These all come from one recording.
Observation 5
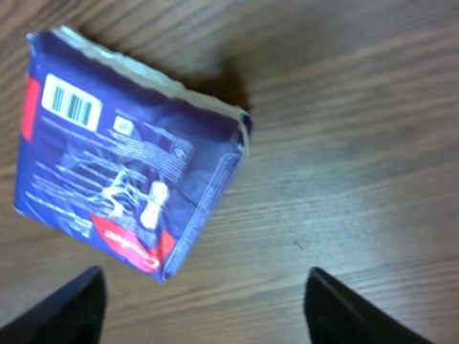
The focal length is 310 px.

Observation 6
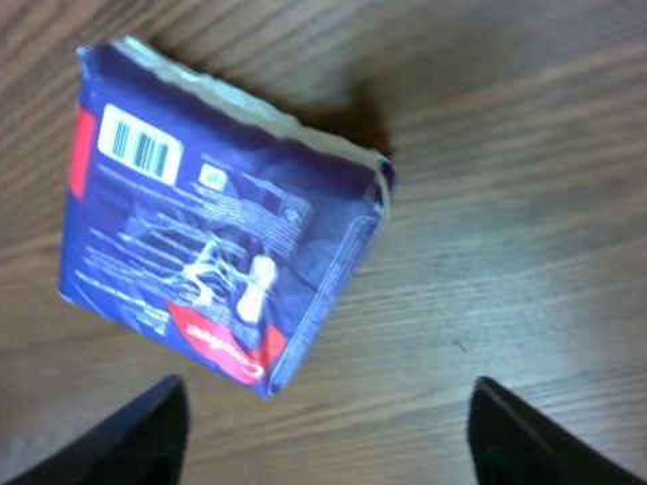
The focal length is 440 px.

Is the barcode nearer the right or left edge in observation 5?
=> left
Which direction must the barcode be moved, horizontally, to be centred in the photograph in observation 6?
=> right
